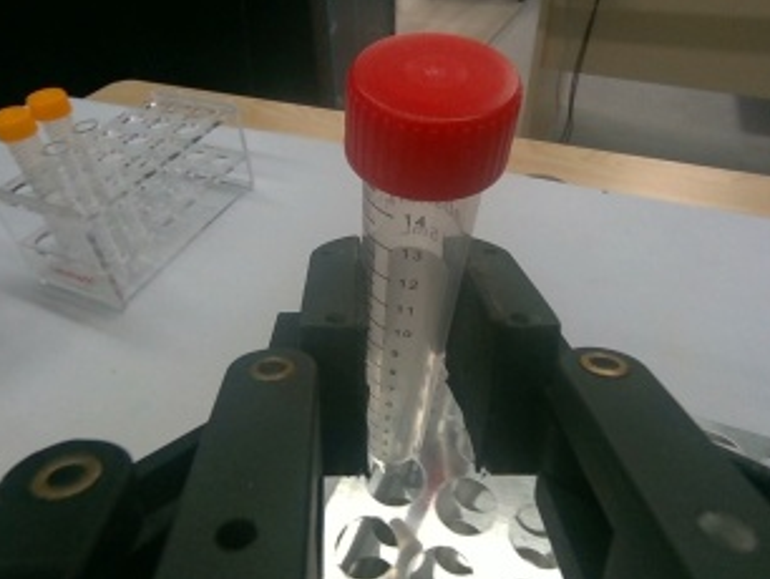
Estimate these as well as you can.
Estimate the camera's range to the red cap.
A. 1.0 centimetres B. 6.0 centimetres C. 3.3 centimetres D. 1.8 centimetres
B. 6.0 centimetres
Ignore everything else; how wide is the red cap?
1.9 centimetres
